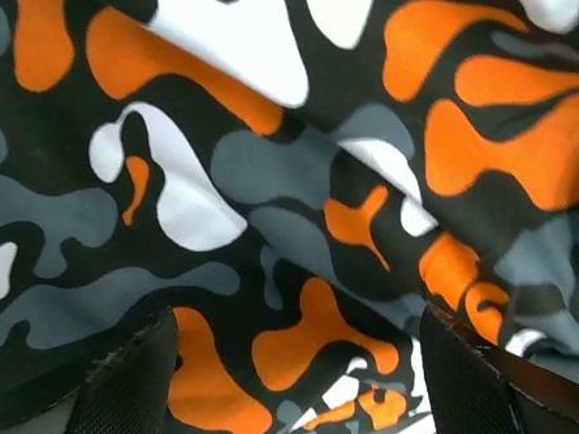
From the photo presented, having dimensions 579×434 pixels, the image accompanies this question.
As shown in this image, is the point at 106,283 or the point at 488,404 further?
the point at 106,283

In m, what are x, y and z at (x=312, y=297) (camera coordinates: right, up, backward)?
(0.008, -0.028, -0.176)

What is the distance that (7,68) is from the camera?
0.14 meters

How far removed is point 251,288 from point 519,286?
0.300 ft

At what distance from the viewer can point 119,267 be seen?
164 mm

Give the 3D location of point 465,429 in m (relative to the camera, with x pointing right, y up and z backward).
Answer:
(0.037, -0.045, -0.102)

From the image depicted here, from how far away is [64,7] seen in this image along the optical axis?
142 millimetres

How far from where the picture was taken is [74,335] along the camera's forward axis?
164 mm

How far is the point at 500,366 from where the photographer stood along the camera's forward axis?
3.67 inches

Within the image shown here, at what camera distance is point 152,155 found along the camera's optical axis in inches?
6.14

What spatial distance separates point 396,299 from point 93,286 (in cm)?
10.2

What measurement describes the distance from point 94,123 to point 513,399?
132 mm

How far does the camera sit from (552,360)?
184 millimetres

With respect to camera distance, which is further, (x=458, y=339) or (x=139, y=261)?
(x=139, y=261)

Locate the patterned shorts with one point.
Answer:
[272,147]

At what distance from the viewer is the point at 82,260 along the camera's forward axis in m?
0.16

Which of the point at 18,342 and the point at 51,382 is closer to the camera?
the point at 51,382

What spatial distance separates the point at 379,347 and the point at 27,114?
0.14 meters
